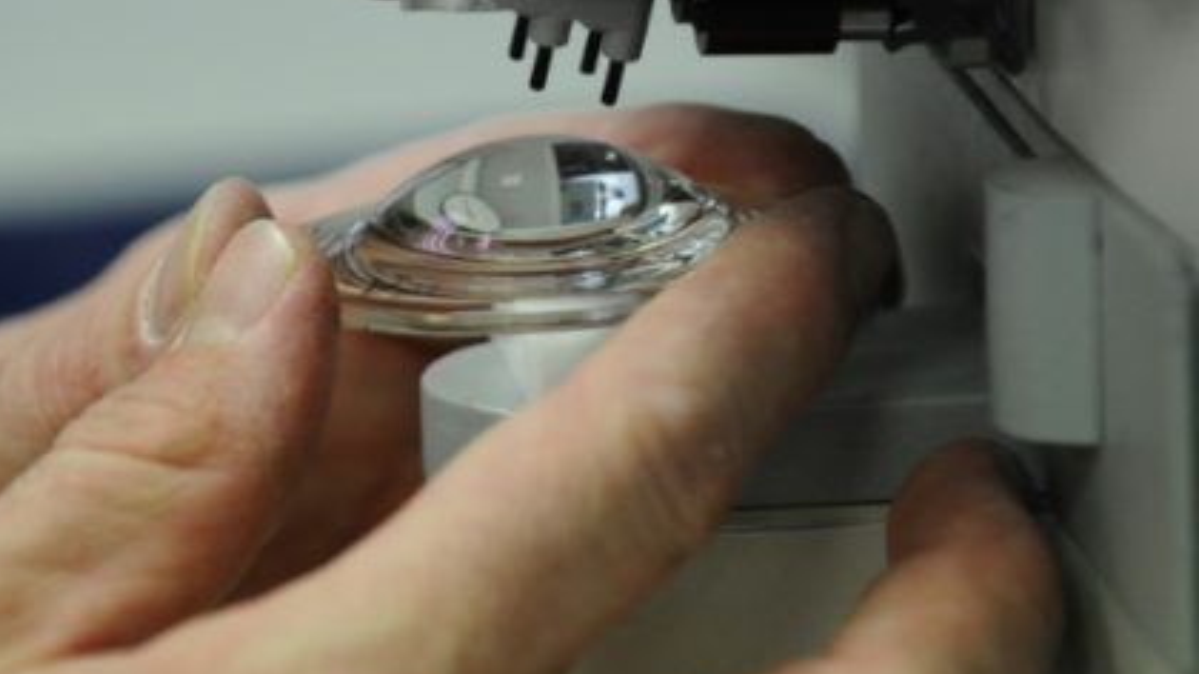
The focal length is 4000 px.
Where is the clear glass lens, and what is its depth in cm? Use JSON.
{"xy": [520, 241], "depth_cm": 62.3}
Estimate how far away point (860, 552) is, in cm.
60.6
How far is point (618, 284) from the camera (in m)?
0.616
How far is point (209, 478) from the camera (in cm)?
58.7
